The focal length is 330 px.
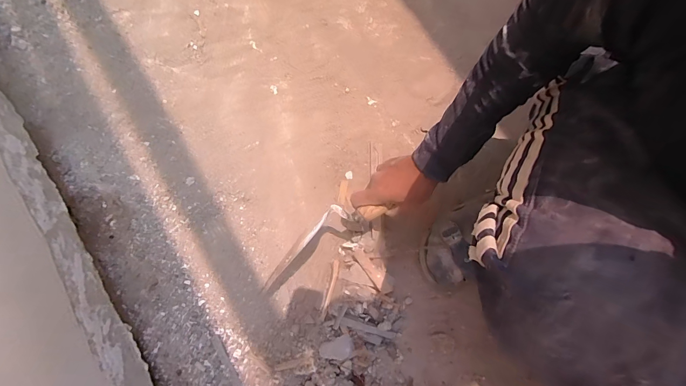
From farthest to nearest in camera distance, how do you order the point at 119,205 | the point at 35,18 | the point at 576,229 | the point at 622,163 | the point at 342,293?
1. the point at 35,18
2. the point at 119,205
3. the point at 342,293
4. the point at 622,163
5. the point at 576,229

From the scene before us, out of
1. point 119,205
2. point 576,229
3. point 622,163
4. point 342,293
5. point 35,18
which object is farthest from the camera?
point 35,18

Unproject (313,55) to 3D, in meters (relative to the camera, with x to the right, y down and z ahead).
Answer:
(-0.062, -0.290, 0.689)

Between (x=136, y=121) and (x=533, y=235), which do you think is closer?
(x=533, y=235)

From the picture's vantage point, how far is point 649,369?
0.531 ft

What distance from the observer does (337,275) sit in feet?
1.791

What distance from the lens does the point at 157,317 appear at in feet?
1.866

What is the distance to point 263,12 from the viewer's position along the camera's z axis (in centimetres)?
70.9

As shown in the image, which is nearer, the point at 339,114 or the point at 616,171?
the point at 616,171

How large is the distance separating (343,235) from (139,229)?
0.377 metres

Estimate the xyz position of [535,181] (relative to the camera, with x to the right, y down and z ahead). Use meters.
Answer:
(0.144, -0.009, 0.244)

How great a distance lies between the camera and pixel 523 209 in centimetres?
23.1

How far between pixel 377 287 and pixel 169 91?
56.0 centimetres

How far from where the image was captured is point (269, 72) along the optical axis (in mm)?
673

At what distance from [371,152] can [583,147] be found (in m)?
0.407

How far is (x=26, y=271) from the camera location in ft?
1.329

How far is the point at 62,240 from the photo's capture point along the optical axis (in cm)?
48.7

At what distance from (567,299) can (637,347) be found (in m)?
0.034

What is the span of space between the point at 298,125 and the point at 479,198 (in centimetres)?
36.7

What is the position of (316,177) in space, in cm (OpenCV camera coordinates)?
(-5.1, -3.1, 62.8)

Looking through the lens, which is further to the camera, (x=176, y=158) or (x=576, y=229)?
(x=176, y=158)

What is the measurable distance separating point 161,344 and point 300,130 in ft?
1.485

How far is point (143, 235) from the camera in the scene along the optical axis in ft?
1.970
